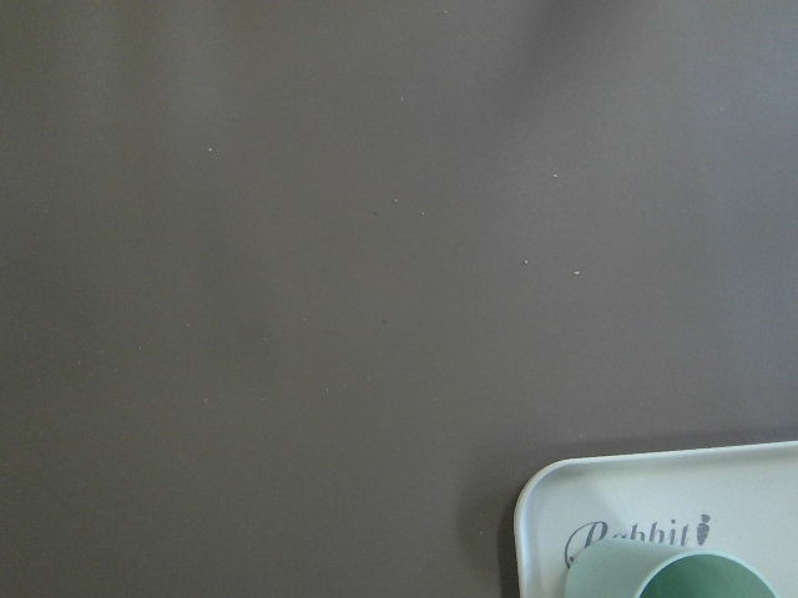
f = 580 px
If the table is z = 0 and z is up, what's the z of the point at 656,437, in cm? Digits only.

0.0

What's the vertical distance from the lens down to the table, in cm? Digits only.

31.9

